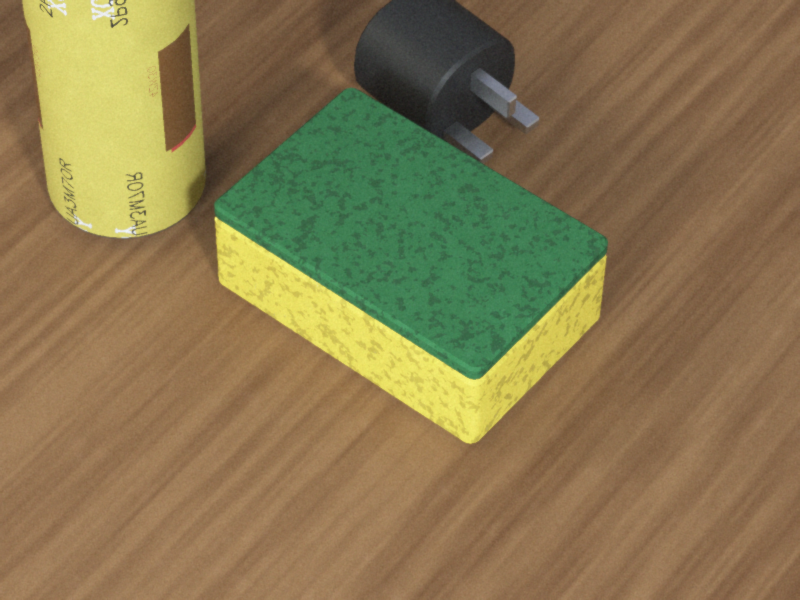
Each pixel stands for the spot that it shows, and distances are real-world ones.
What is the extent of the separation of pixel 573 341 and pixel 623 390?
0.076 ft

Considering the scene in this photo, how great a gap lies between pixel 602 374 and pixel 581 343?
0.014m

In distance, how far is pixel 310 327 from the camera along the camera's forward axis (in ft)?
2.715

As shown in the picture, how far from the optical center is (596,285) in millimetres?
823

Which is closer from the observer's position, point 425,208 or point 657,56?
point 425,208

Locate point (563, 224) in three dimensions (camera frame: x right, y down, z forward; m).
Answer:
(0.051, -0.024, 0.817)

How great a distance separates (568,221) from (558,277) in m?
0.023

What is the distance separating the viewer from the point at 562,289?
0.801 m

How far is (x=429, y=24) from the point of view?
0.873 meters

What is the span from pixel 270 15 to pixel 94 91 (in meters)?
0.141

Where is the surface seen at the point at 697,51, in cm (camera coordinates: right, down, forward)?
(10.6, -8.8, 92.3)

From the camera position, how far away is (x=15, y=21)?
928mm

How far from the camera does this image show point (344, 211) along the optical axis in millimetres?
820

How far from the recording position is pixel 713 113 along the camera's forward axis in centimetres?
90.3

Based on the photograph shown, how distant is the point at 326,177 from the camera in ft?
2.719
